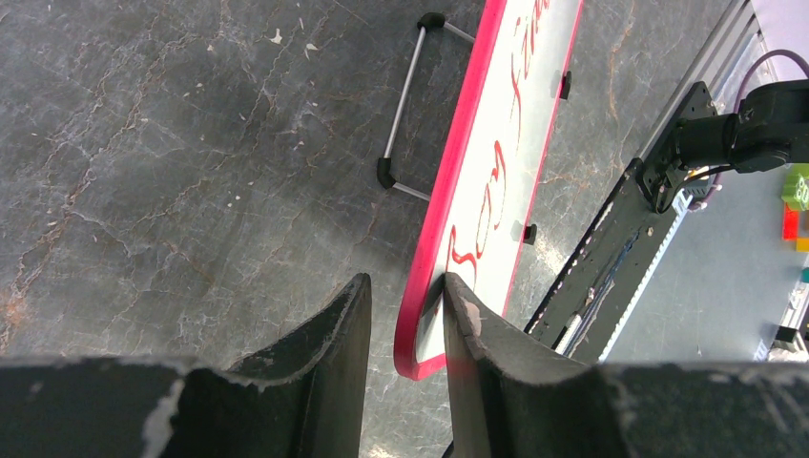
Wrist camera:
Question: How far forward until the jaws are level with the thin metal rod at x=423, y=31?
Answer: Roughly 273 millimetres.

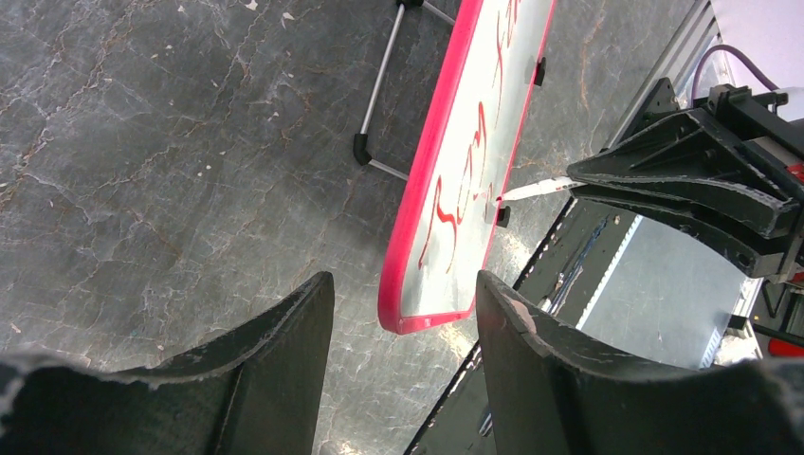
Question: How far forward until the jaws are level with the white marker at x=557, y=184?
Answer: Roughly 127 millimetres.

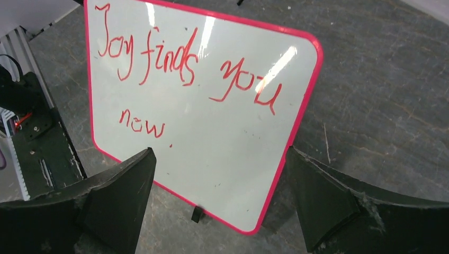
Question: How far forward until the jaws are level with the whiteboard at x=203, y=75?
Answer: Roughly 149 millimetres.

